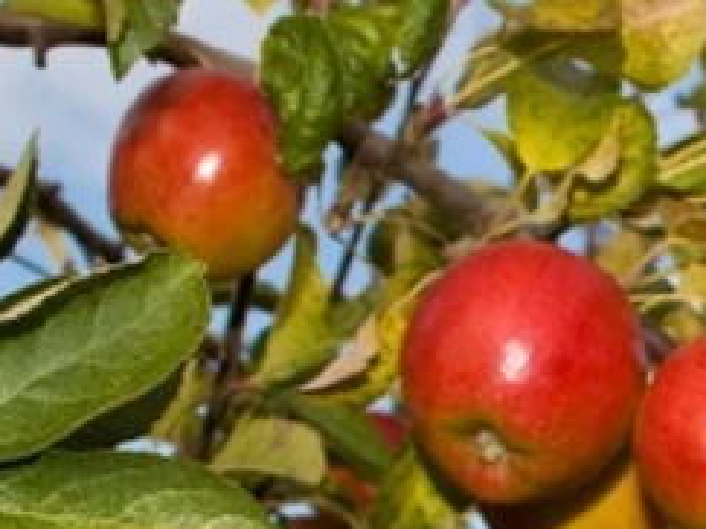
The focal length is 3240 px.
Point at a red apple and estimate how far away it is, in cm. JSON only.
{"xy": [521, 370], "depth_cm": 92.1}
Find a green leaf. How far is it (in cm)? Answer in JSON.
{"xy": [123, 518], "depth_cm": 76.2}
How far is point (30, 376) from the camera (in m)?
0.769
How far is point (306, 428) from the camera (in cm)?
109.7
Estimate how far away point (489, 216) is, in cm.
101.9
